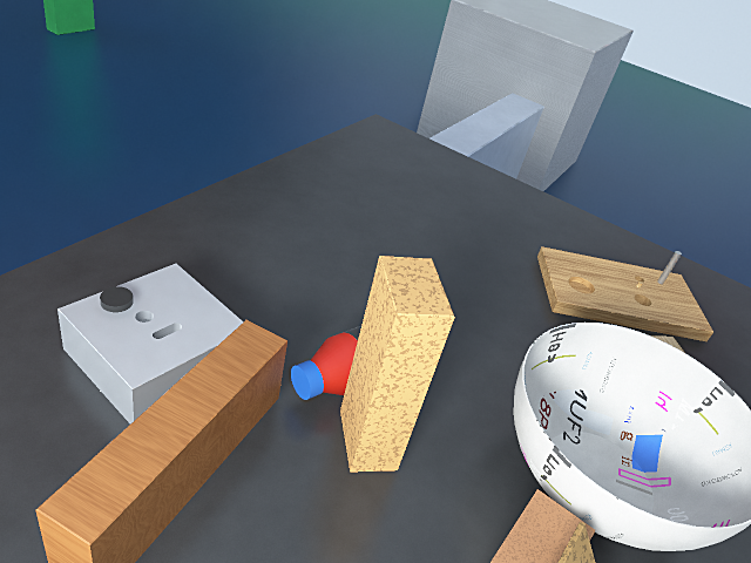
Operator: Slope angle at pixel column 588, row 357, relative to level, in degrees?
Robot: 71
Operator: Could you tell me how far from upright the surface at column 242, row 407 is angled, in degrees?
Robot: 0
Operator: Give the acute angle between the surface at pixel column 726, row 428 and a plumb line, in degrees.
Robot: 13
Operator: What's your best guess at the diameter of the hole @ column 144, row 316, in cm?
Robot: 1.4
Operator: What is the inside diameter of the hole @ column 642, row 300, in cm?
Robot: 2.1
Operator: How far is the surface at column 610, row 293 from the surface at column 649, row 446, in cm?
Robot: 22.5
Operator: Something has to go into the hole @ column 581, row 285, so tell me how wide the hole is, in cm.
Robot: 3.2
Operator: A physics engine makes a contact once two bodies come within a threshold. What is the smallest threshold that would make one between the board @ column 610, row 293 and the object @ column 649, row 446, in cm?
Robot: 13.6
